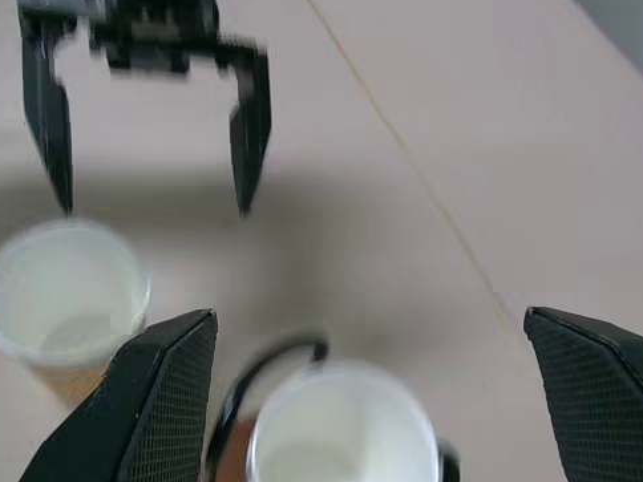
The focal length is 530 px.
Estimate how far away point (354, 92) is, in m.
0.501
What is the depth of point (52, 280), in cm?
27.7
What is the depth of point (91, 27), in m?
0.207
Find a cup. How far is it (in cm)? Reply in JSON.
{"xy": [79, 318], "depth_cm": 31.5}
